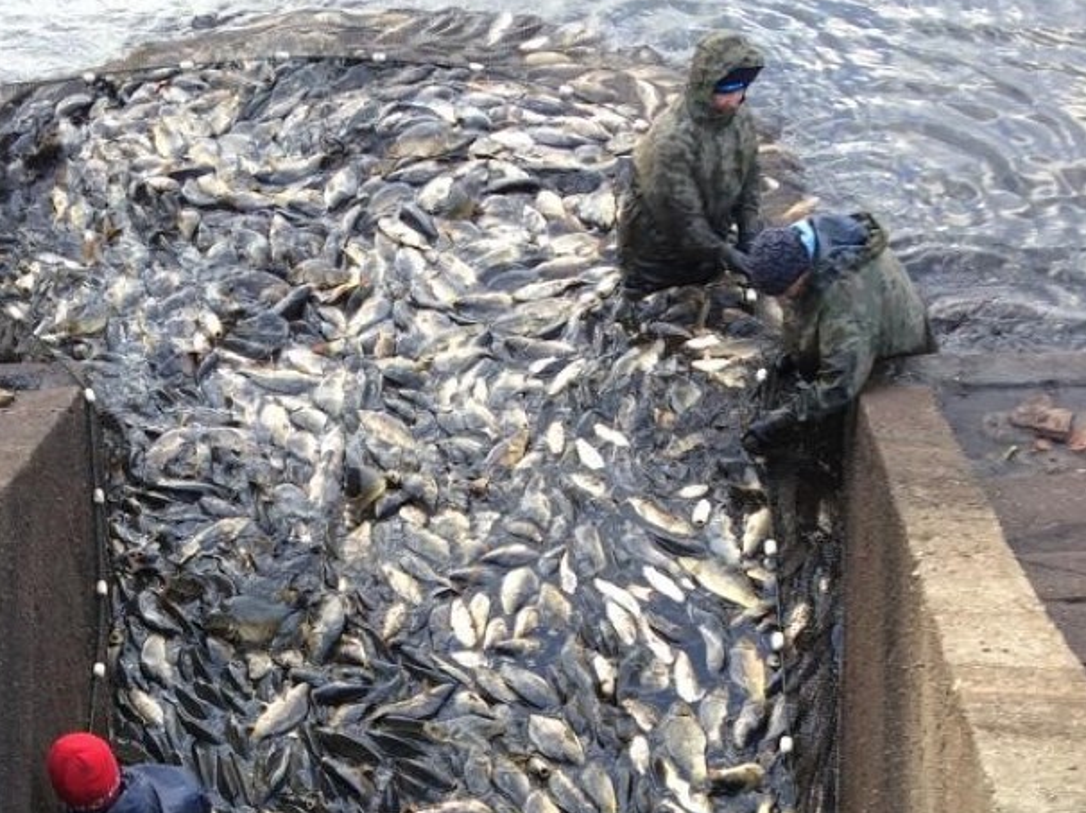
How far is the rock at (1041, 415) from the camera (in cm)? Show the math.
Endpoints: (1013, 408), (1071, 434)
True size ≈ 26.2 cm
Size in pixels = √((1071 − 1013)² + (434 − 408)²) = 64 px
Focal length ≈ 1420 px
Distance from the camera = focal length × true size ÷ size in pixels = 1420 × 26.2 ÷ 64 = 581.3 cm
